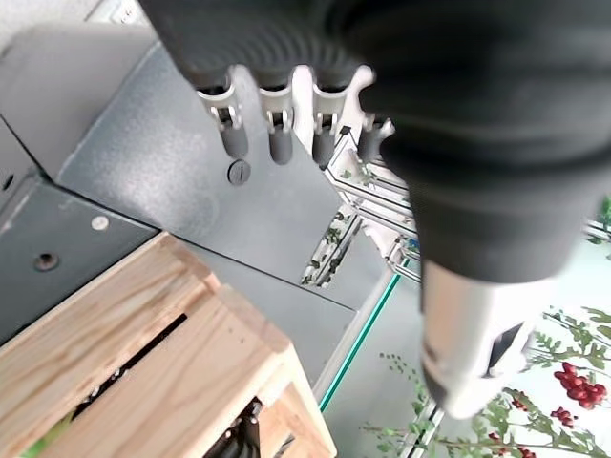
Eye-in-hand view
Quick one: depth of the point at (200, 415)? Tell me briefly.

The depth is 12.3 cm.

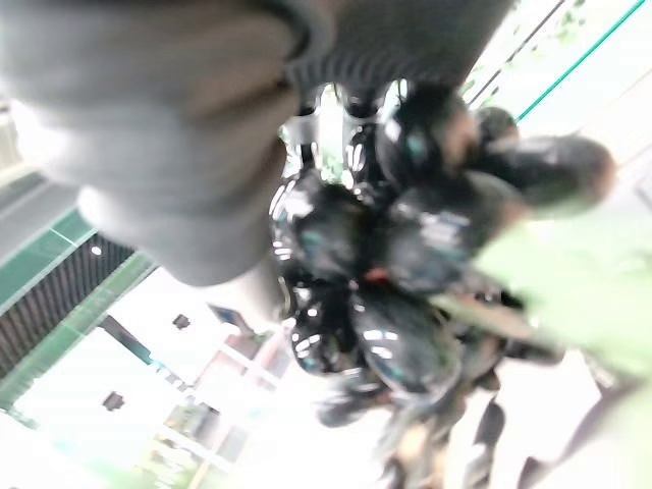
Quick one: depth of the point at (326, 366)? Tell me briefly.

The depth is 9.9 cm.

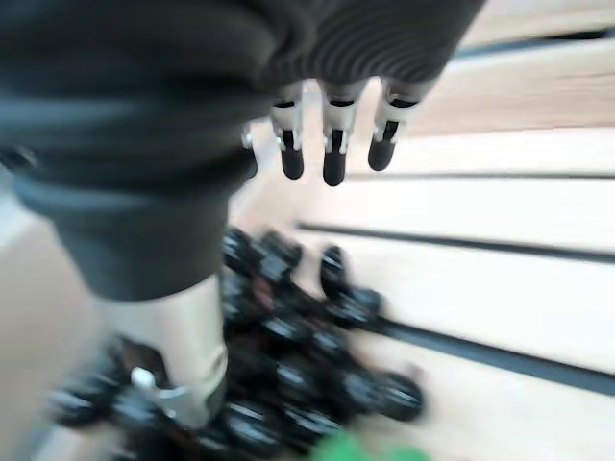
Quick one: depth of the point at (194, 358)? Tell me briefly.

The depth is 8.5 cm.

